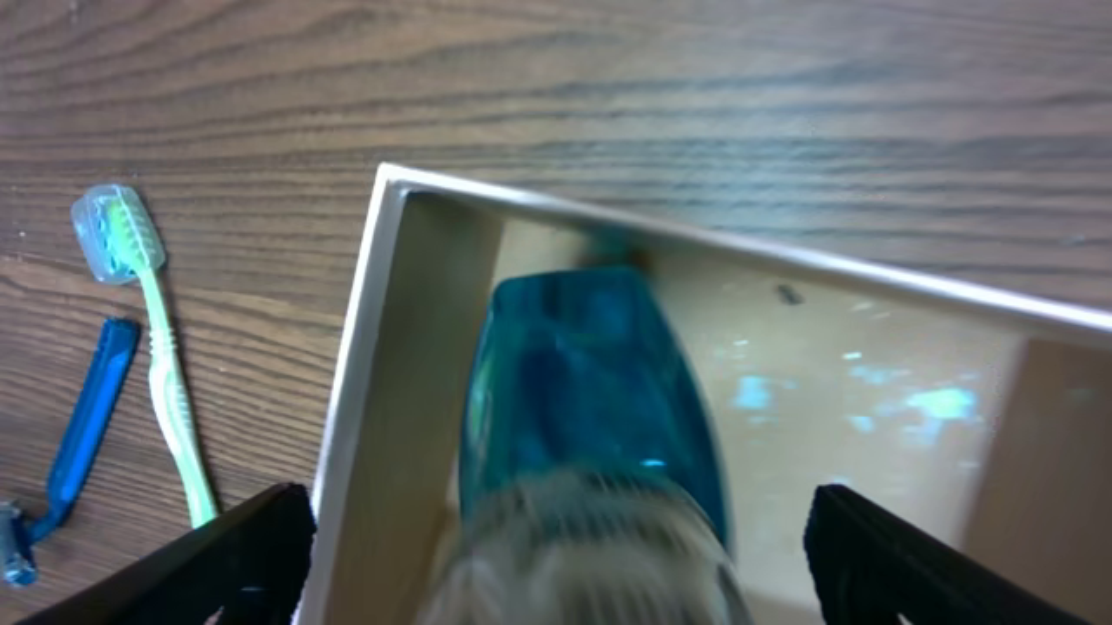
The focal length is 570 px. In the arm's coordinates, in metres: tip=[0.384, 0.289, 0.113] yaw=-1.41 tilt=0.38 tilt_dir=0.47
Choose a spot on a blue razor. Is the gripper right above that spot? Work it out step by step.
Blue razor: pixel (87, 433)
Spot straight below the gripper: (589, 384)
Gap right in the picture ≈ -0.212 m
Gap up in the picture ≈ -0.028 m
Picture right, in the arm's axes = (cos(yaw), sin(yaw)) = (cos(-1.41), sin(-1.41)) = (0.160, -0.987)
Picture up, in the arm's axes = (-sin(yaw), cos(yaw)) = (0.987, 0.160)
Move = gap right × picture right + gap up × picture up = -0.212 × (0.160, -0.987) + (-0.028) × (0.987, 0.160) = (-0.062, 0.205) m
New position = tip + move = (0.384, 0.289) + (-0.062, 0.205) = (0.322, 0.494) m
Distance to move = √((-0.062)² + 0.205²) = 0.214 m
Lined up (within 0.02 m)? 0.214 ≥ 0.02, so no
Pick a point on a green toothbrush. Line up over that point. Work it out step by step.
Green toothbrush: pixel (125, 252)
Spot straight below the gripper: (589, 384)
Gap right in the picture ≈ -0.184 m
Gap up in the picture ≈ 0.048 m
Picture right, in the arm's axes = (cos(yaw), sin(yaw)) = (cos(-1.41), sin(-1.41)) = (0.160, -0.987)
Picture up, in the arm's axes = (-sin(yaw), cos(yaw)) = (0.987, 0.160)
Move = gap right × picture right + gap up × picture up = -0.184 × (0.160, -0.987) + 0.048 × (0.987, 0.160) = (0.018, 0.189) m
New position = tip + move = (0.384, 0.289) + (0.018, 0.189) = (0.402, 0.478) m
Distance to move = √(0.018² + 0.189²) = 0.190 m
Lined up before moving (within 0.02 m)? 0.190 ≥ 0.02, so no
